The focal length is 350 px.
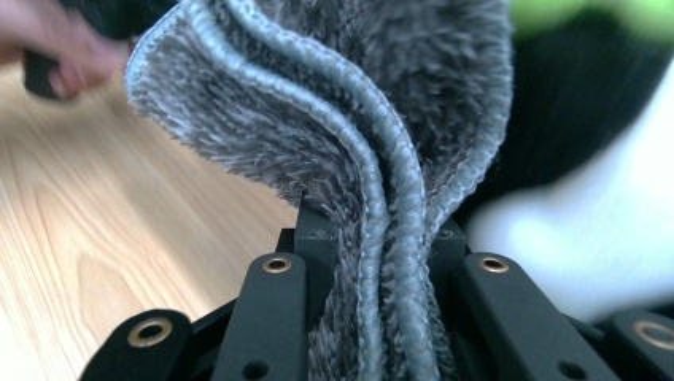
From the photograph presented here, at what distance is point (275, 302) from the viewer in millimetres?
61

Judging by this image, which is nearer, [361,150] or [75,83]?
[361,150]

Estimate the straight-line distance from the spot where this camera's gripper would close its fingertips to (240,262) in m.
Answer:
0.078

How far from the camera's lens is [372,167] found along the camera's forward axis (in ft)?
0.245

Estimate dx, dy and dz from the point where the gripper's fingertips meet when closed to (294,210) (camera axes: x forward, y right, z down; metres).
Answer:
(0.063, -0.030, 0.004)

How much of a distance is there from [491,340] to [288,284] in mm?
37

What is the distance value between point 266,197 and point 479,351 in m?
0.134

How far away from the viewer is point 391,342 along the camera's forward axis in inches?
2.59

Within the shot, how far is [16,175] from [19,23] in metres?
0.106

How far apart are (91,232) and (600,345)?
0.205 m

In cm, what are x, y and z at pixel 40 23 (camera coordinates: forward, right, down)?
(12.6, -10.9, -6.2)

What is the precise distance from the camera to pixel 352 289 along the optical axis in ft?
0.245

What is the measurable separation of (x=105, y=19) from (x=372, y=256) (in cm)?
10.1

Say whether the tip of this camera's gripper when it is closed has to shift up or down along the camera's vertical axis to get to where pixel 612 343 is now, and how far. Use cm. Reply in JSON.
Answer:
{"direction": "down", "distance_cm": 1.9}

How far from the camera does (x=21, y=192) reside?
188 mm

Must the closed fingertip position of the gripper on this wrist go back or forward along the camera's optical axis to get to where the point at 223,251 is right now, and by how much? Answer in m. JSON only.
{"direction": "forward", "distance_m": 0.053}

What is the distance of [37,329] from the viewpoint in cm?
15.0

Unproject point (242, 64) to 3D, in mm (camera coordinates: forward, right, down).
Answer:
(78, -21, -29)

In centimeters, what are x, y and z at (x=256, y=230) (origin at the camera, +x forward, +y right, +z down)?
(17.0, -3.9, 2.0)

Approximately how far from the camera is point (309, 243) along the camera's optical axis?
8.0cm

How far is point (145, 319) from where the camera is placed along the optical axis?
0.060 metres

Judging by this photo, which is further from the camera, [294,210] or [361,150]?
[294,210]

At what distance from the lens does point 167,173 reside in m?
0.191

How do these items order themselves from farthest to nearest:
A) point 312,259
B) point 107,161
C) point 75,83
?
point 107,161
point 75,83
point 312,259

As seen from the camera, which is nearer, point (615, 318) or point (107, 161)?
point (615, 318)

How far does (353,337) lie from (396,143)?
41 mm

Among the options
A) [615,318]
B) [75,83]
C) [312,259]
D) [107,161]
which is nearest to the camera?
[615,318]
